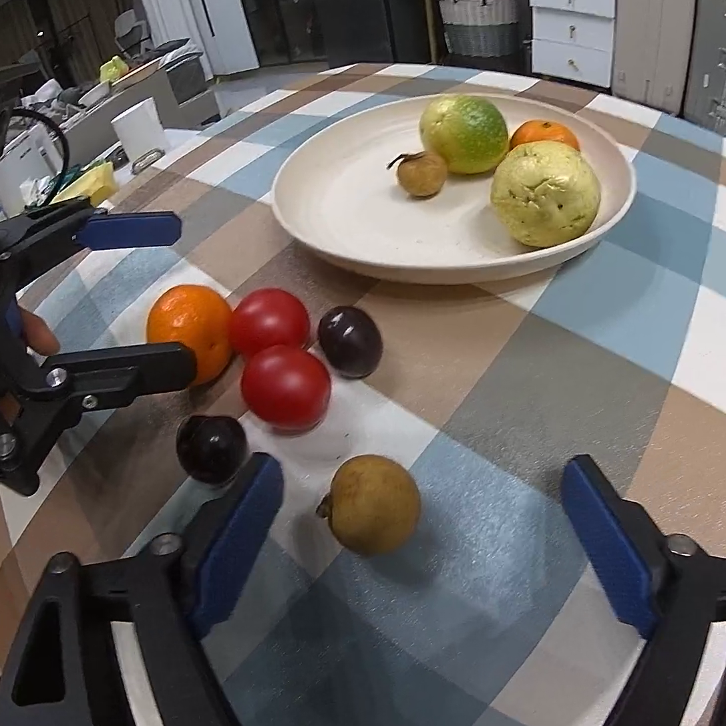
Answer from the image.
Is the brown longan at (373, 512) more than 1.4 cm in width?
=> yes
